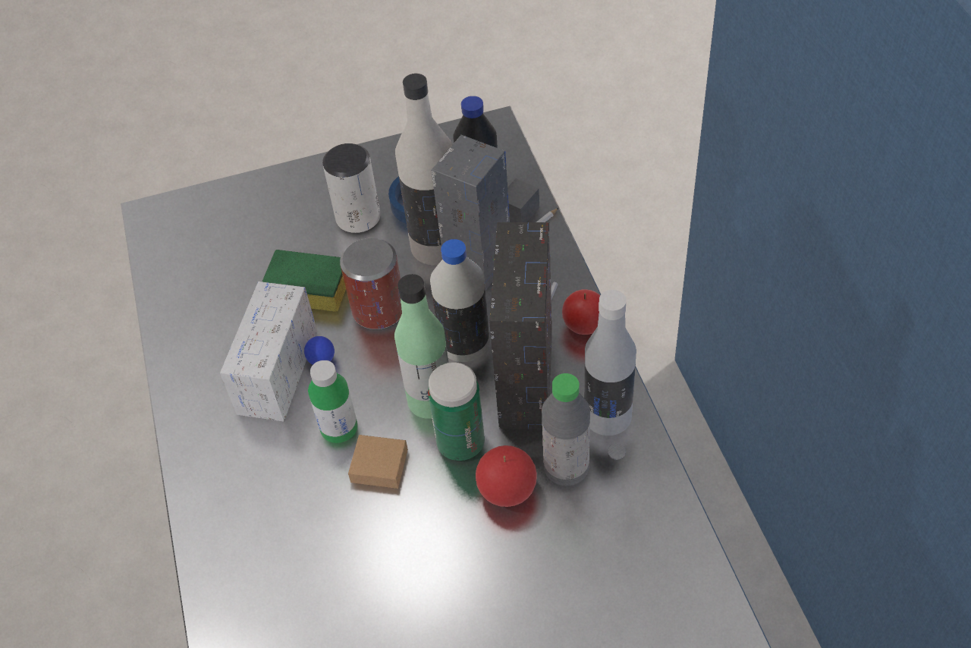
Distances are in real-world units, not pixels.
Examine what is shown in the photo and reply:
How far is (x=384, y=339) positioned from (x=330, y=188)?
0.234 metres

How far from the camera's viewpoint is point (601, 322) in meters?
1.316

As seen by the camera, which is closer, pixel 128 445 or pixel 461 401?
pixel 461 401

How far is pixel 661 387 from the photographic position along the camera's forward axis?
252.7cm

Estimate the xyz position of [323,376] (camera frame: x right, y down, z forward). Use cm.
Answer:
(-19.2, 6.3, 139.0)

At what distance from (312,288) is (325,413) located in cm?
23.0

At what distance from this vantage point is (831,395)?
1.804 metres

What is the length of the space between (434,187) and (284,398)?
331mm

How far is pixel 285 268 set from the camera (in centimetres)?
161.4

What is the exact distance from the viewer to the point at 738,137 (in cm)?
188.5

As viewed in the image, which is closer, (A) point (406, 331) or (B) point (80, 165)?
(A) point (406, 331)

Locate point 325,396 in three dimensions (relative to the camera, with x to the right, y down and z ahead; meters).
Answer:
(-0.192, 0.087, 1.405)

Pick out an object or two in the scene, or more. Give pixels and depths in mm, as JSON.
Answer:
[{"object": "box", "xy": [472, 199], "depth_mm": 1480}]

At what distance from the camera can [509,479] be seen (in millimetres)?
1360

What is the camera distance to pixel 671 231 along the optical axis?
9.191 feet

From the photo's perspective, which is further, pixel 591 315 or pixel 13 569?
pixel 13 569

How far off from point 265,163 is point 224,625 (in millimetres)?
1877

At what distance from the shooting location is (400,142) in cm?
151.1
